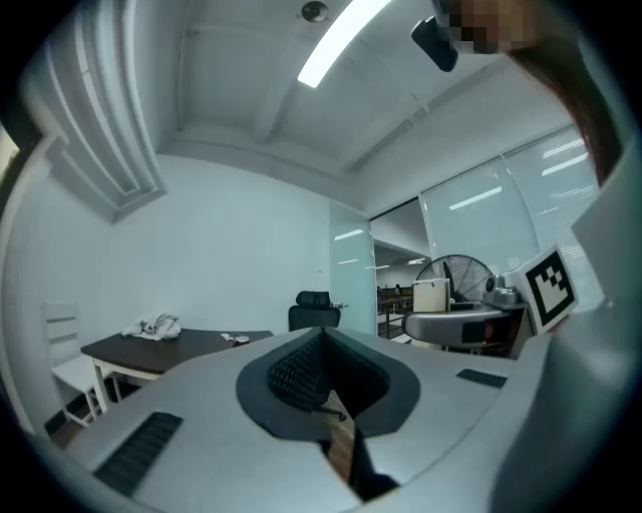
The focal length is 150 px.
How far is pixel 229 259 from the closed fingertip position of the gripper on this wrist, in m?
1.625

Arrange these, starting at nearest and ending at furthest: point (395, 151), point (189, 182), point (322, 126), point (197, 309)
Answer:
point (197, 309)
point (189, 182)
point (322, 126)
point (395, 151)

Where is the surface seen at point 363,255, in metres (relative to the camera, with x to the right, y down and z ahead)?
(0.659, 0.003, 2.363)

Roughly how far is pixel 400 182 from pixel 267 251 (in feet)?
7.706

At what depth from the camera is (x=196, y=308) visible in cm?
114.9

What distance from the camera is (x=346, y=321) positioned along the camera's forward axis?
1956 millimetres

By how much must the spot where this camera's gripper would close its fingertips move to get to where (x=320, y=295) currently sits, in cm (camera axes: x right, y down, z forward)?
(-2.7, 37.1, 149.2)

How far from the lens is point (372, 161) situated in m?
2.796

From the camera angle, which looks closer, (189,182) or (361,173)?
(189,182)

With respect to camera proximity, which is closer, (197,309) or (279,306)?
(197,309)

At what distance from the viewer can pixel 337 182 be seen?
9.297 feet

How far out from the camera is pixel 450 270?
117.2 cm

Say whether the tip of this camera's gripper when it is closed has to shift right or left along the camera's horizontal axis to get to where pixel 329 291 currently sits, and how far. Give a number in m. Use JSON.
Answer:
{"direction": "right", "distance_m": 0.089}

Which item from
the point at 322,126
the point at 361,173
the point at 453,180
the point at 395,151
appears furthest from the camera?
the point at 361,173

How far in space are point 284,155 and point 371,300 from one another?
2767 millimetres

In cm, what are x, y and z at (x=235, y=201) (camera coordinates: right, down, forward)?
(-100.4, -62.5, 156.0)

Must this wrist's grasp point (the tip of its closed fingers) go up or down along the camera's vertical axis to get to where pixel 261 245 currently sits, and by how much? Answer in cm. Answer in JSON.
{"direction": "up", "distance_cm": 16.4}

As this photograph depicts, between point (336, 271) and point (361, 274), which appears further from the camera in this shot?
point (361, 274)

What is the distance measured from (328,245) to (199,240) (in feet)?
5.193

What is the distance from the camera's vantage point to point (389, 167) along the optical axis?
2446mm

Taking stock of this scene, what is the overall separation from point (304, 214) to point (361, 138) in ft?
6.302

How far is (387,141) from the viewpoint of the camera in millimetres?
2403

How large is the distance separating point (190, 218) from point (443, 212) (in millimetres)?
2949

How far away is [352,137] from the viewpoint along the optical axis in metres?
2.387

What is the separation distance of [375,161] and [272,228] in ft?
8.308

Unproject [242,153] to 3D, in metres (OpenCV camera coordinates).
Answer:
(-1.203, -1.542, 1.877)

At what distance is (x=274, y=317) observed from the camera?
1.536 metres
